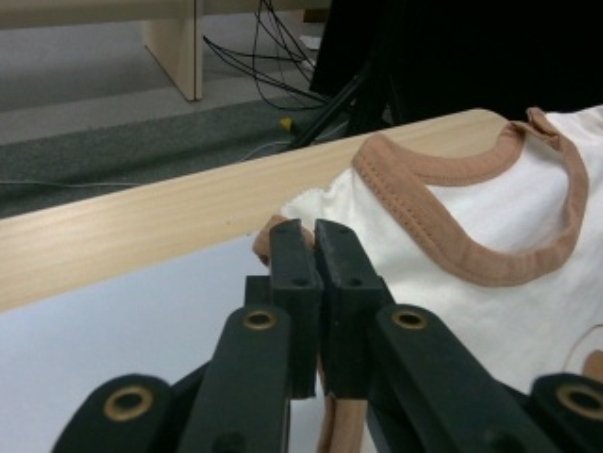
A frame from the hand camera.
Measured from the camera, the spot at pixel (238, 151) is 147 cm away.
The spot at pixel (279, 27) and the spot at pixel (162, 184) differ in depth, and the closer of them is the spot at pixel (162, 184).
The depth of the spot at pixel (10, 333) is 21 cm.
